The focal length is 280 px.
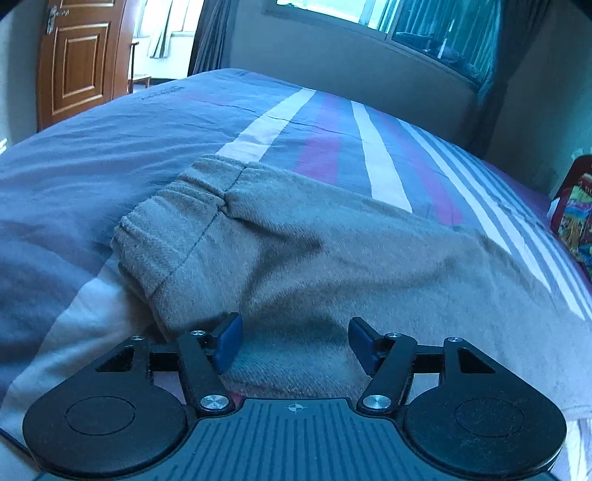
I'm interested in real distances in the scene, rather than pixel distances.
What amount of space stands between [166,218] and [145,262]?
34 millimetres

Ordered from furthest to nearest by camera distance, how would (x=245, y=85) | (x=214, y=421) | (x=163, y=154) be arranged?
1. (x=245, y=85)
2. (x=163, y=154)
3. (x=214, y=421)

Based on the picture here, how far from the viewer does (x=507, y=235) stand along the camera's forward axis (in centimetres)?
39.6

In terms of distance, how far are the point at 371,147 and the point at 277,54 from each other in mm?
1353

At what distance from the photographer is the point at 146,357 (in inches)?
3.02

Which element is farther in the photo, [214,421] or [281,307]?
[281,307]

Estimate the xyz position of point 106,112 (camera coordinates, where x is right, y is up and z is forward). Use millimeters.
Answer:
(-338, 259, 348)

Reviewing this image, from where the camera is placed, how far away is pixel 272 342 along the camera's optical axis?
0.14 m

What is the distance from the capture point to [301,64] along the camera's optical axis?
54.08 inches

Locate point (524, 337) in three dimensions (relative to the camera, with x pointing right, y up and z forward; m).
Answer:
(0.228, -0.079, 0.200)

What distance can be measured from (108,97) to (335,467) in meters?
2.42

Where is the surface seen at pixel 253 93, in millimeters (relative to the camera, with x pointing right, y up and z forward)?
(-118, 436, 629)

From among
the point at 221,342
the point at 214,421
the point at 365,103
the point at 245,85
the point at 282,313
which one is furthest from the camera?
the point at 365,103

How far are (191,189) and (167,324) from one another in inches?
4.00

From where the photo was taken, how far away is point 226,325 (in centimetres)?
11.7

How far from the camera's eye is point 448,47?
1.33 m

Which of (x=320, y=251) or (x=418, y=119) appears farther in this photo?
(x=418, y=119)

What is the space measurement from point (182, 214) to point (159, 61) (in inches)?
139.95

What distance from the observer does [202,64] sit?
1.32 m

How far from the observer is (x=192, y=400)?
6.2 centimetres

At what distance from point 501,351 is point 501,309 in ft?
0.20

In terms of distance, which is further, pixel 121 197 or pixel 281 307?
pixel 121 197

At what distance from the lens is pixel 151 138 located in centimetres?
30.2
